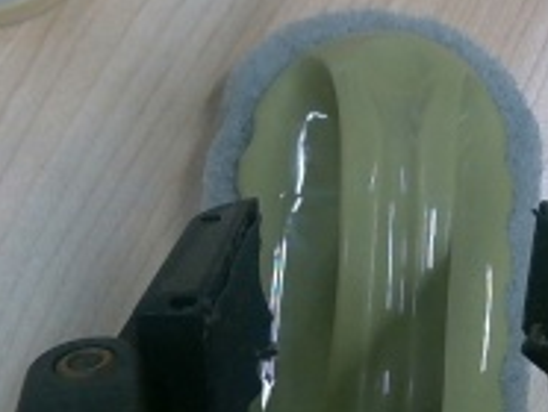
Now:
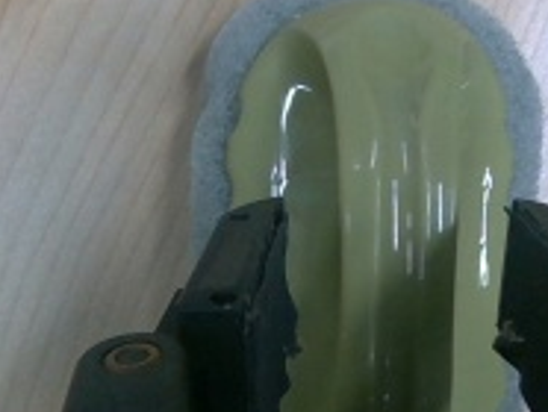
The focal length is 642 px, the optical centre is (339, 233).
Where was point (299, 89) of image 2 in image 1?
[311, 118]
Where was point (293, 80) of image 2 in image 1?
[304, 107]
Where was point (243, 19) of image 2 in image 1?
[261, 51]
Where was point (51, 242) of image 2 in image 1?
[64, 256]
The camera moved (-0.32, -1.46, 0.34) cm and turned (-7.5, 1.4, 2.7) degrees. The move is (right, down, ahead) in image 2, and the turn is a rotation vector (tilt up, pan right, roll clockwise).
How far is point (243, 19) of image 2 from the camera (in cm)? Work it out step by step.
Same point in image 1: (261, 51)
Lens distortion: small
With the camera's turn undone = (261, 51) rotated by (7.5, -1.4, -2.7) degrees = (230, -40)
Parallax in y = -40 − 19 = -59 px
Pixels from centre = -40 − 233 = -273 px
Depth = (focal length × move down − pixels from centre × move ahead) ÷ parallax = (642 × (-1.46) − (-273) × 0.34) ÷ (-59) = (-937.32 − (-92.82)) ÷ (-59) = -844.5 ÷ (-59) = 14.3 cm
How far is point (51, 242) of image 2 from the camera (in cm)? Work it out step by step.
Same point in image 1: (64, 256)
Lens distortion: small
With the camera's turn undone = (64, 256) rotated by (7.5, -1.4, -2.7) degrees = (44, 185)
Parallax in y = 185 − 242 = -57 px
Pixels from centre = 185 − 233 = -48 px
Depth = (focal length × move down − pixels from centre × move ahead) ÷ parallax = (642 × (-1.46) − (-48) × 0.34) ÷ (-57) = (-937.32 − (-16.32)) ÷ (-57) = -921 ÷ (-57) = 16.2 cm
